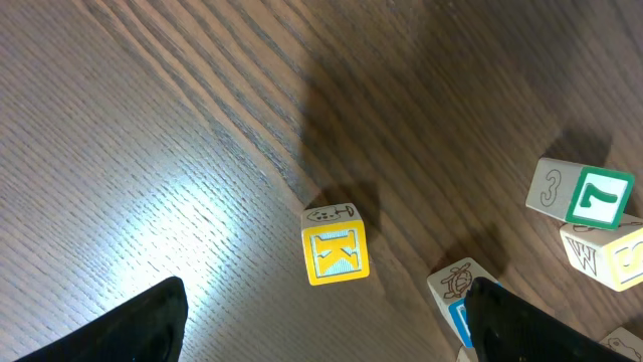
(1) Left or right: which way must the jaws travel to line up with the white cube near <449, 282>?
Solution: Right.
(2) Am I, at my fingertips, closer than 0.3 m to the wooden cube near <579, 192>? (yes/no)
Solution: Yes.
(3) find the forward offset of the white cube near <449, 282> from the fingertips along the gripper's axis
Solution: 0.069 m.
